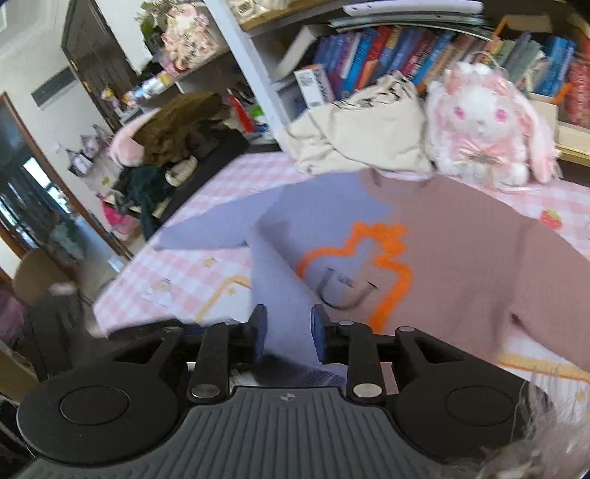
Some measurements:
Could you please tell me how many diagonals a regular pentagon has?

A regular pentagon has five diagonals.

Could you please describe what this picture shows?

A black gripper is in front of a two-tone shirt spread out on a checked tablecloth, with a fluffy toy, a pale cloth bag and shelves of books behind it.

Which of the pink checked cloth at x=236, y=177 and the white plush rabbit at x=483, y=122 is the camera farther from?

the pink checked cloth

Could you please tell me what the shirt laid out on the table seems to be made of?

It seems to be made of soft fabric, such as cotton.

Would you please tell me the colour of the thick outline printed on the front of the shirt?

The thick outline is bright orange.

